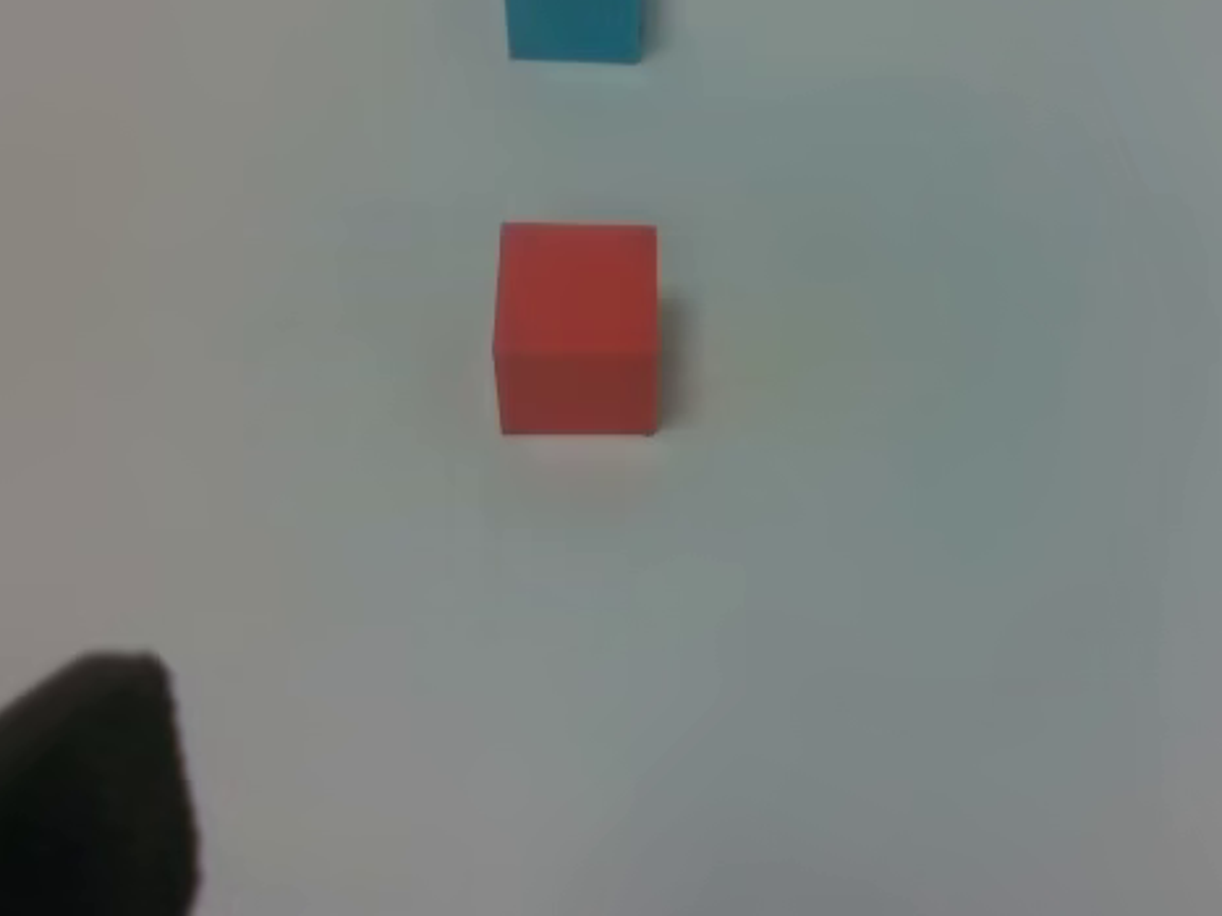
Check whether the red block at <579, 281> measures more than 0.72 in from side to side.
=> Yes
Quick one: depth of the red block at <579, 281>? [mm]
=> 399 mm
